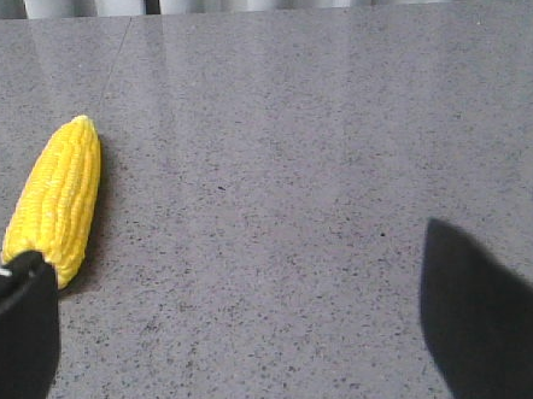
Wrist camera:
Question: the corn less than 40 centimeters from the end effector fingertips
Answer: Yep.

